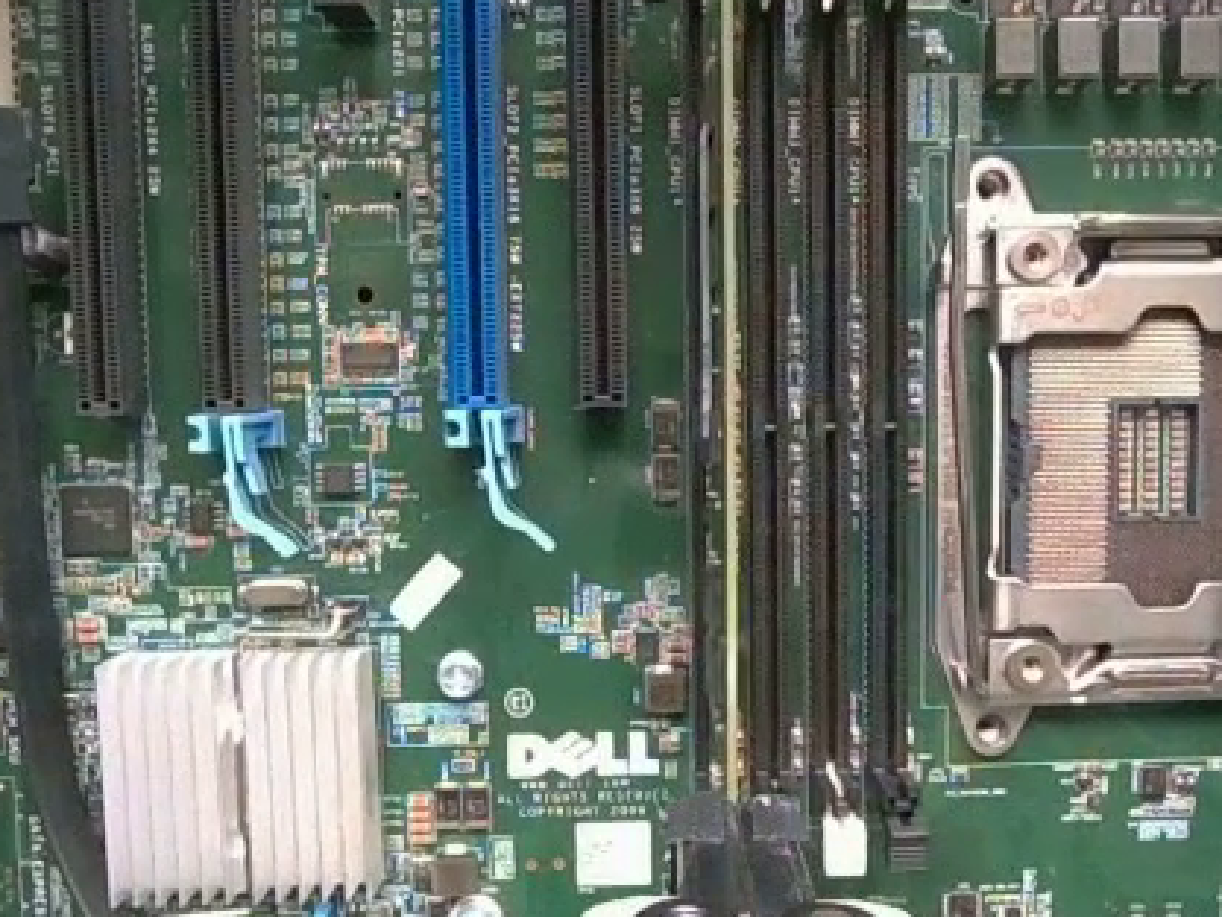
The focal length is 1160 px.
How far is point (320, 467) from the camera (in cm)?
19.8
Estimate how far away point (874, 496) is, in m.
0.20
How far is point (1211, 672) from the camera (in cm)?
20.1
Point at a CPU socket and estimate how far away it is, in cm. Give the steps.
Location: (1150, 379)
Opposite edges: (1147, 215), (1155, 701)
Apparent size = sqrt((1155 - 1147)**2 + (701 - 215)**2) = 486 px
True size ~ 8.4 cm
Distance from the camera = focal length * true size / apparent size = 1160 * 8.4 / 486 = 20.0 cm
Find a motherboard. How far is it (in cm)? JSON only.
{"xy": [865, 376], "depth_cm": 19.9}
